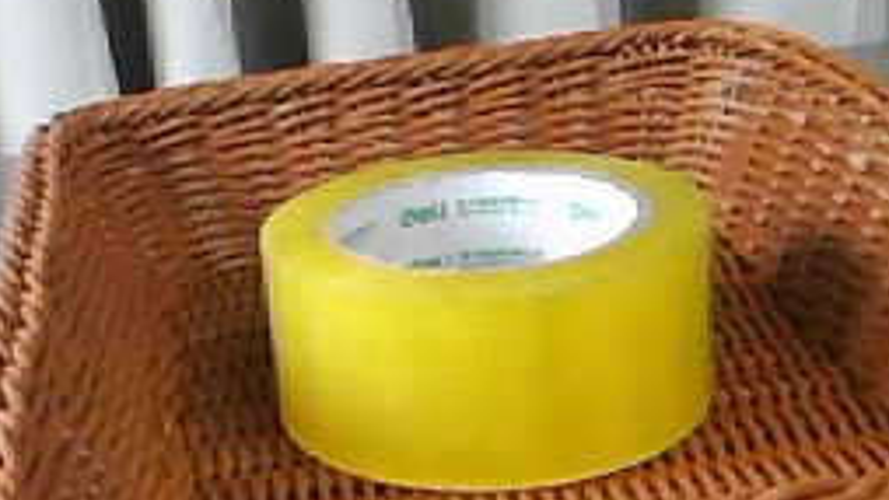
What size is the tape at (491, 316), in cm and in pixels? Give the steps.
True span ≈ 10.6 cm
Edge pixels: (272, 325), (709, 314)
Span in pixels = √((709 - 272)² + (325 - 314)²) = 437 px
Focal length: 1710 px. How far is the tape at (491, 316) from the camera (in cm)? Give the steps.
Distance from the camera = focal length · true span / span in pixels = 1710 · 10.6 / 437 = 41.5 cm
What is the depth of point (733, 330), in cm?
47.4
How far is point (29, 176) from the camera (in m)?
0.485
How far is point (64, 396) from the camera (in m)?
0.373
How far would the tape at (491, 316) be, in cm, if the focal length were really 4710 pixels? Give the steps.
Distance from the camera = focal length · true span / span in pixels = 4710 · 10.6 / 437 = 114.2 cm
